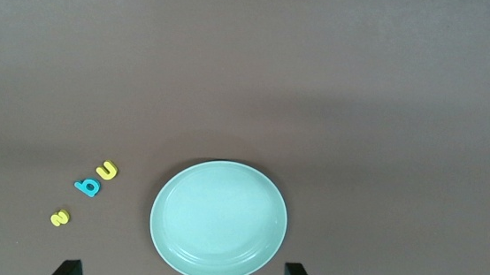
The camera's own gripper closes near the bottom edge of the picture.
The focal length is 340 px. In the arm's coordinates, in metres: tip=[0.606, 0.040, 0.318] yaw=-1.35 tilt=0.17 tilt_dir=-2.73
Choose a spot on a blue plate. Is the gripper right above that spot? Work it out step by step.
Blue plate: pixel (219, 215)
Going straight down, the gripper lands at: (190, 122)
Offset right in the picture ≈ 0.040 m
Offset up in the picture ≈ -0.143 m
Picture right, in the arm's axes = (cos(yaw), sin(yaw)) = (cos(-1.35), sin(-1.35)) = (0.219, -0.976)
Picture up, in the arm's axes = (-sin(yaw), cos(yaw)) = (0.976, 0.219)
Move = offset right × picture right + offset up × picture up = 0.040 × (0.219, -0.976) + (-0.143) × (0.976, 0.219) = (-0.131, -0.070) m
New position = tip + move = (0.606, 0.040) + (-0.131, -0.070) = (0.475, -0.030) m
Distance to move = √((-0.131)² + (-0.070)²) = 0.149 m
Lined up (within 0.02 m)? 0.149 ≥ 0.02, so no
